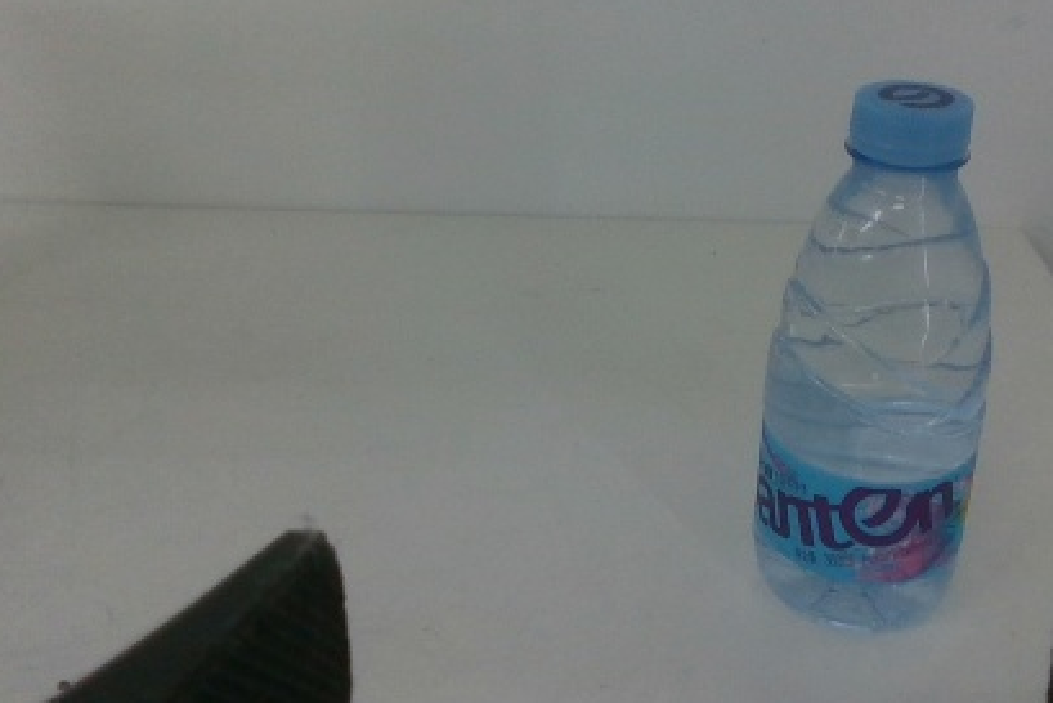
Scanning this photo from top to bottom, which do you reach first, the blue cap at pixel [912, 117] or the bottle at pixel [879, 351]?
The blue cap
A snug case is made for the blue cap at pixel [912, 117] and another for the bottle at pixel [879, 351]. Which case should the gripper reach for to store the blue cap at pixel [912, 117], the smaller box or the bigger box?
The smaller box
Suppose the gripper picks items starting from the bottom of the frame and working up. Which of the bottle at pixel [879, 351] or the blue cap at pixel [912, 117] does it pick first?
The bottle
Would the blue cap at pixel [912, 117] overhang the gripper more than the bottle at pixel [879, 351] does?
No
Compared with panning right, does panning the camera left carry less or more chance of the blue cap at pixel [912, 117] blocking the middle of the view?
Less
Does a leftward nudge carry the bottle at pixel [879, 351] toward the centre or away from the centre of the image?
Toward the centre
